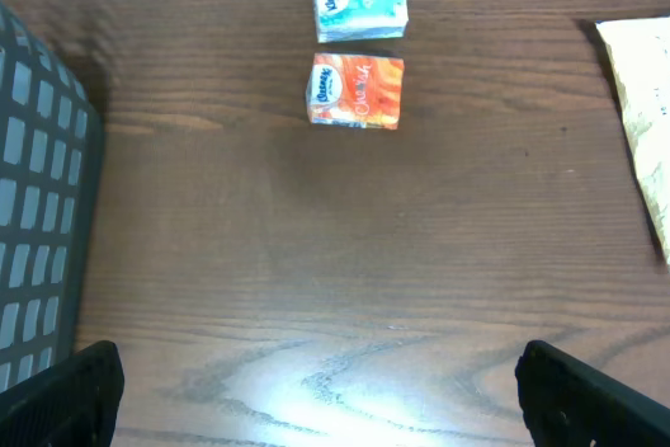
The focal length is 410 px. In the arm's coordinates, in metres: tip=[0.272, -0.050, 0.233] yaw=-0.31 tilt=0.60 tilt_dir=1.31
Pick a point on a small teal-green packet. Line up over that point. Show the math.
Small teal-green packet: at (358, 14)
Where the gripper would land: (321, 303)
Gap right in the picture ~ 0.027 m
Gap up in the picture ~ 0.232 m
Picture right, in the arm's axes = (cos(yaw), sin(yaw)) = (cos(-0.31), sin(-0.31)) = (0.952, -0.305)
Picture up, in the arm's axes = (-sin(yaw), cos(yaw)) = (0.305, 0.952)
Move = gap right * picture right + gap up * picture up = 0.027 * (0.952, -0.305) + 0.232 * (0.305, 0.952) = (0.096, 0.213) m
New position = tip + move = (0.272, -0.050) + (0.096, 0.213) = (0.368, 0.163) m
Length of the move = sqrt(0.096**2 + 0.213**2) = 0.234 m
Lined up before moving (within 0.02 m)? 0.234 >= 0.02, so no
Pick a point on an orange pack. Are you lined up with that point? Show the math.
Orange pack: at (355, 83)
Where the gripper would land: (321, 303)
Gap right in the picture ~ 0.026 m
Gap up in the picture ~ 0.174 m
Picture right, in the arm's axes = (cos(yaw), sin(yaw)) = (cos(-0.31), sin(-0.31)) = (0.952, -0.305)
Picture up, in the arm's axes = (-sin(yaw), cos(yaw)) = (0.305, 0.952)
Move = gap right * picture right + gap up * picture up = 0.026 * (0.952, -0.305) + 0.174 * (0.305, 0.952) = (0.078, 0.158) m
New position = tip + move = (0.272, -0.050) + (0.078, 0.158) = (0.350, 0.108) m
Length of the move = sqrt(0.078**2 + 0.158**2) = 0.176 m
Lined up (within 0.02 m)? 0.176 >= 0.02, so no
